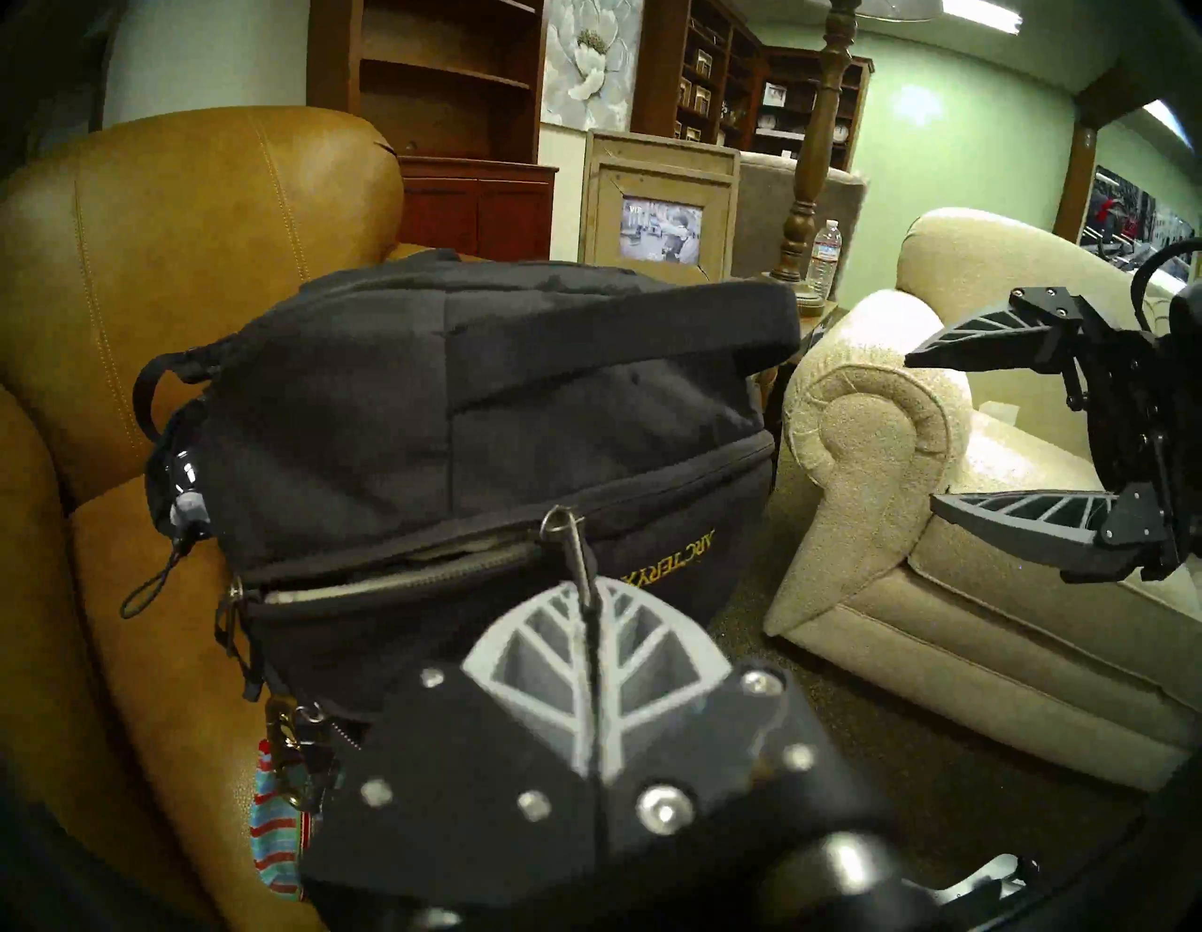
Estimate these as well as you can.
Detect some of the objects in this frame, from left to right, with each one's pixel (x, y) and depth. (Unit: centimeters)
1. striped fabric pouch: [279, 833]; 17.7 cm
2. brown wooden bookcase: [452, 79]; 151.9 cm
3. white flower painting: [590, 59]; 217.5 cm
4. wooden picture frame: [624, 173]; 82.5 cm
5. brown wooden bookcase: [701, 67]; 272.1 cm
6. brown wooden bookcase: [799, 70]; 321.5 cm
7. wooden lamp: [815, 153]; 82.4 cm
8. plastic water bottle: [822, 267]; 104.1 cm
9. beige armchair: [852, 355]; 61.3 cm

